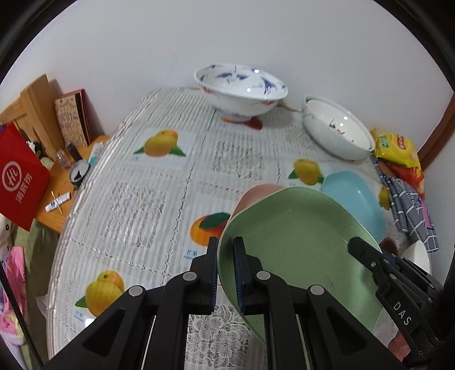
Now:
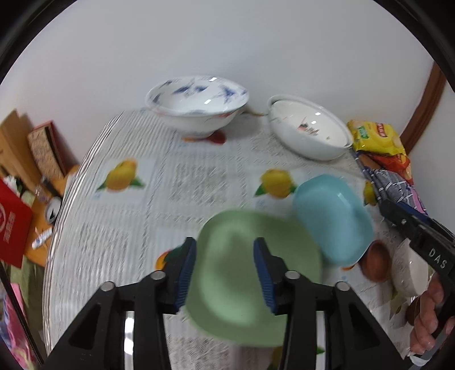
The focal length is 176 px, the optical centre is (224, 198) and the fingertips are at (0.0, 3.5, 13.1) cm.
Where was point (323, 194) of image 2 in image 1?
[346, 188]
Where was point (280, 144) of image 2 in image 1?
[310, 138]
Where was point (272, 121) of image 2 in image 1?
[306, 117]
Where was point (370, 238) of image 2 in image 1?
[383, 236]
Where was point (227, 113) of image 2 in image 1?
[271, 101]
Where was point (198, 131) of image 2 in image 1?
[240, 114]
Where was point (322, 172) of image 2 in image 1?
[345, 169]
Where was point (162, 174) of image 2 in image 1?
[203, 147]
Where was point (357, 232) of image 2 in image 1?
[372, 228]
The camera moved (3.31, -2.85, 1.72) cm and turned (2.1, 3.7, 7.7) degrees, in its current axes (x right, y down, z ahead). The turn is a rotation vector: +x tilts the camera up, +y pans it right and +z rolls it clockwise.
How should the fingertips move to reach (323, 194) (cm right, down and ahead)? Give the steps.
Match in image 1: (346, 188)
Lens distortion: too large to triangulate
Estimated depth ~ 25.6 cm
Right of the camera ~ 16.2 cm
Down from the camera ~ -0.6 cm
Offset = (right, down, depth) - fingertips = (16.2, -0.6, 25.6) - (0.0, 3.5, 13.1) = (16.2, -4.1, 12.5) cm
Would the fingertips close on that exact spot? no
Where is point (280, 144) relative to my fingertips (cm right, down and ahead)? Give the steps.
Match in image 1: (310, 138)
Lens distortion: too large to triangulate
Estimated depth ~ 32.9 cm
Right of the camera ~ 11.2 cm
Down from the camera ~ -10.8 cm
Offset = (right, down, depth) - fingertips = (11.2, -10.8, 32.9) - (0.0, 3.5, 13.1) = (11.2, -14.3, 19.8) cm
Would the fingertips close on that exact spot? no
